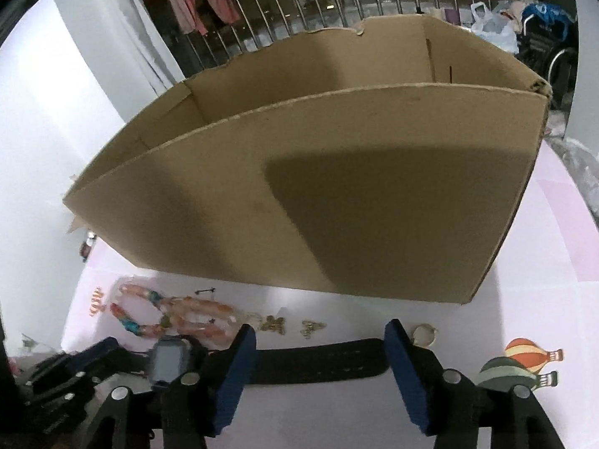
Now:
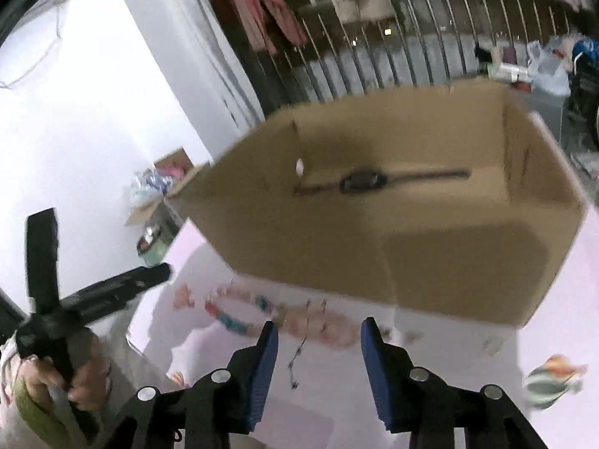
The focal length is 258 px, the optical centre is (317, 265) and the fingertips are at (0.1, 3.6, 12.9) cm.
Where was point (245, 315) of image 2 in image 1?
[143, 315]
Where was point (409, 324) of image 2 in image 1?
[323, 310]
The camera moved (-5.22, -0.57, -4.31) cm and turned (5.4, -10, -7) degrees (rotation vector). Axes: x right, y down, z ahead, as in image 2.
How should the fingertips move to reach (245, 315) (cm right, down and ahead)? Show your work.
Same point in image 1: (143, 315)
Lens distortion: too large to triangulate
Estimated depth: about 24.6 cm
Right of the camera: about -7.2 cm
Down from the camera: about 5.0 cm
From the fingertips = (right, down, depth) - fingertips = (-7.2, 5.0, 24.6) - (0.1, 3.6, 12.9) = (-7.3, 1.4, 11.7) cm
Would the fingertips close on that exact spot? no
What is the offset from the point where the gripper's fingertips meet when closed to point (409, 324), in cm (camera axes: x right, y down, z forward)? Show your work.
Same point in image 1: (323, 310)
Lens distortion: too large to triangulate
Estimated depth: about 18.1 cm
Right of the camera: about 6.8 cm
Down from the camera: about 4.4 cm
From the fingertips = (right, down, depth) - fingertips = (6.8, 4.4, 18.1) - (0.1, 3.6, 12.9) = (6.7, 0.8, 5.2) cm
Would the fingertips close on that exact spot? no
